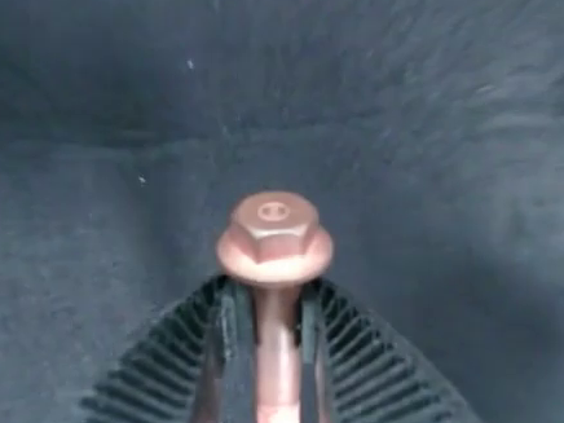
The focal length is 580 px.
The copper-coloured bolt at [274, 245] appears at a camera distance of 116mm.
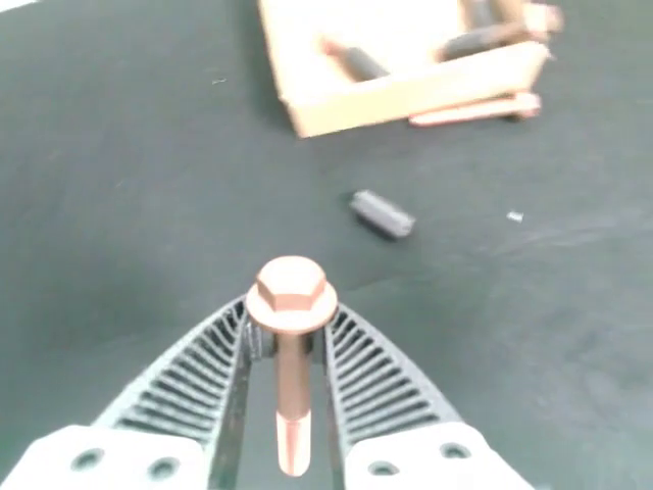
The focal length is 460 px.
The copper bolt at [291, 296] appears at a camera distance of 107mm.
